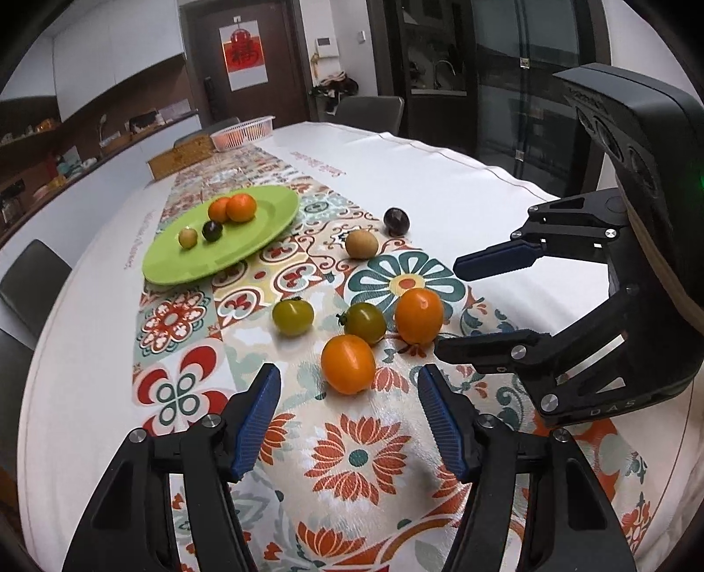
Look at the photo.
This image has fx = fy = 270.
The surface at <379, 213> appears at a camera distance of three hundred six millimetres.
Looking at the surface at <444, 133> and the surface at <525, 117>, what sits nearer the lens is the surface at <525, 117>.
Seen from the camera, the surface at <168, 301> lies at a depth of two hundred forty-one millimetres.
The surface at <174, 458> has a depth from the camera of fifty-eight millimetres.
